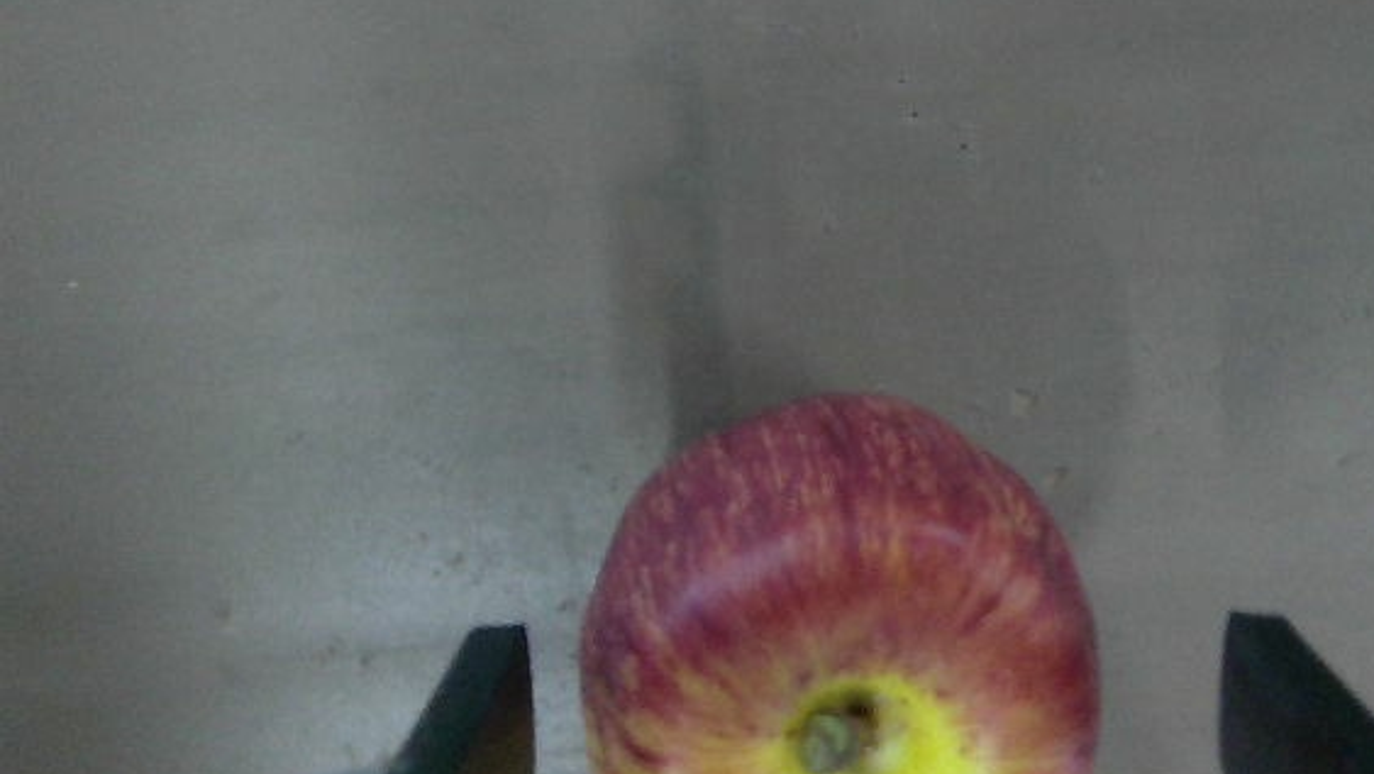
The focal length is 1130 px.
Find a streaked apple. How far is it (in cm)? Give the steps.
Pixel: (838, 631)
Edge pixels: (589, 610), (1089, 610)
Size in the image = 1089 - 589 = 500 px
True size ~ 6.1 cm
Depth = focal length * true size / size in the image = 1130 * 6.1 / 500 = 13.8 cm
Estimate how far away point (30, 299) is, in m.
0.186
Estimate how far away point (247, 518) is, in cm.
18.7
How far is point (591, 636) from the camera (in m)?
0.140
